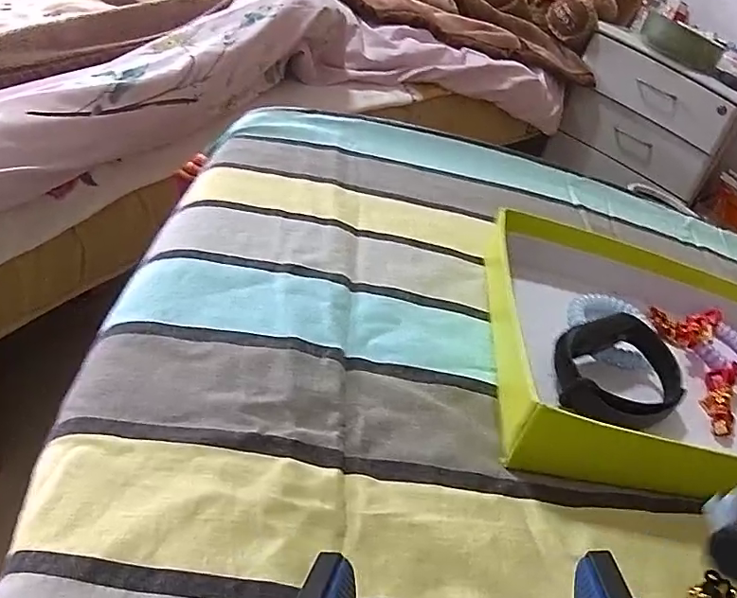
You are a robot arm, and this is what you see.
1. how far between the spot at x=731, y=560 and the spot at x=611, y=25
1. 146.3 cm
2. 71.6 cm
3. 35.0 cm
1
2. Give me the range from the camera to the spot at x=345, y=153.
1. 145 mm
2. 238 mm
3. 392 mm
3
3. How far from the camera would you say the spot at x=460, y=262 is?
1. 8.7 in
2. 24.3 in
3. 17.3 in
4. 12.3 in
4
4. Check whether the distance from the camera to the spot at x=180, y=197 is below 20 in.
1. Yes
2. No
2
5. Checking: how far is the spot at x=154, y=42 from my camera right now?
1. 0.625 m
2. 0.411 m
1
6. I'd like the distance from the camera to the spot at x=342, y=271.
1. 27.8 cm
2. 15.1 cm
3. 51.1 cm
1
